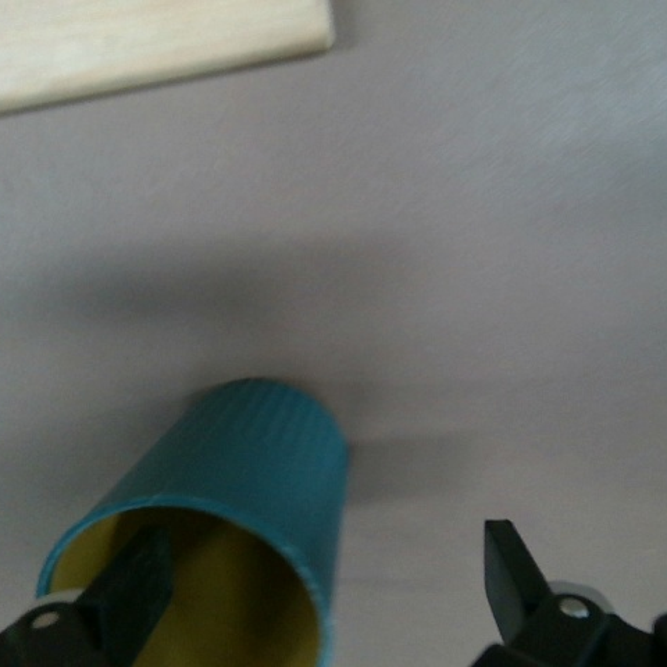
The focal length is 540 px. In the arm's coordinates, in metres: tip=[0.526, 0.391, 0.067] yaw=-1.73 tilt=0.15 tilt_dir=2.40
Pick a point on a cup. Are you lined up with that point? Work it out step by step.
Cup: pixel (263, 459)
Spot straight below the gripper: (327, 531)
Offset right in the image ≈ -0.020 m
Offset up in the image ≈ 0.022 m
Image right, in the arm's axes = (cos(yaw), sin(yaw)) = (cos(-1.73), sin(-1.73)) = (-0.159, -0.987)
Image up, in the arm's axes = (-sin(yaw), cos(yaw)) = (0.987, -0.159)
Move = offset right · image right + offset up · image up = -0.020 · (-0.159, -0.987) + 0.022 · (0.987, -0.159) = (0.025, 0.016) m
New position = tip + move = (0.526, 0.391) + (0.025, 0.016) = (0.551, 0.407) m
Length of the move = √(0.025² + 0.016²) = 0.030 m
Lined up (within 0.02 m)? 0.030 ≥ 0.02, so no
